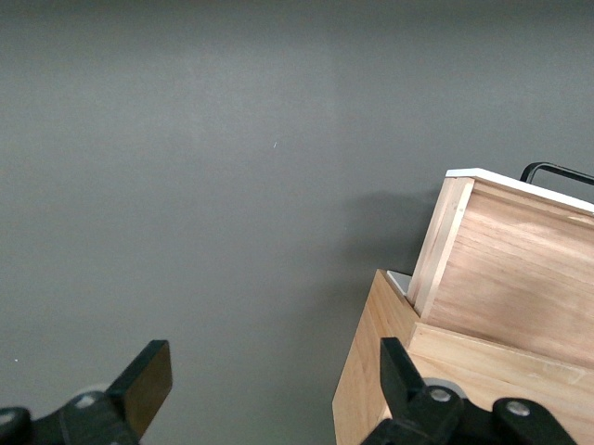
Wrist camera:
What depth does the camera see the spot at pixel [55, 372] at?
Roughly 62.5 centimetres.
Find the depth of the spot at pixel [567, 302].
Roughly 46.4 centimetres.
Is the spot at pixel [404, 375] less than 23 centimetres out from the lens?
Yes.
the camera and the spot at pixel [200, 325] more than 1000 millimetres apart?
No.
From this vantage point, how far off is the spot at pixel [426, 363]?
Roughly 38.2 centimetres.
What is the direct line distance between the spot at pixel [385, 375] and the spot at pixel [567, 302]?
Roughly 45.2 centimetres.
